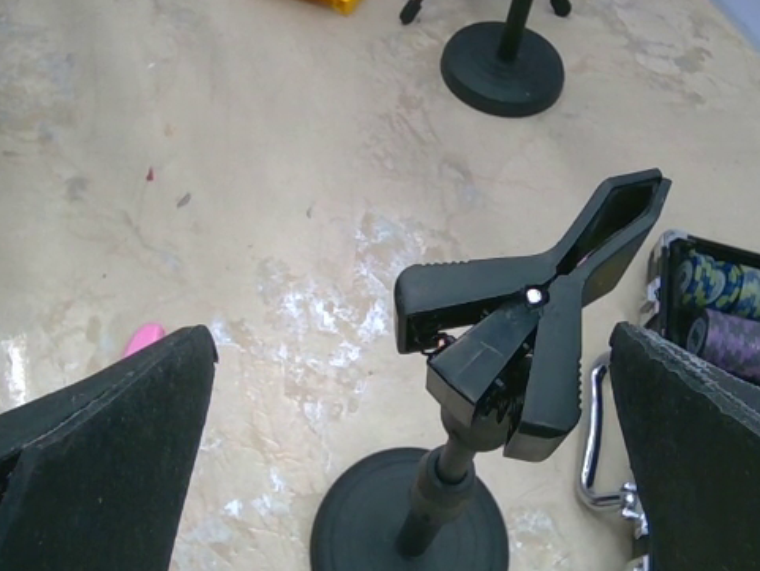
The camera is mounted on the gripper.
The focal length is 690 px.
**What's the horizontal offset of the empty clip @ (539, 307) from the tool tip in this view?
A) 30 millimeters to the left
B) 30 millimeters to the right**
B

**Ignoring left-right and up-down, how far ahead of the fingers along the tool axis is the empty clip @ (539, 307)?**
17 millimeters

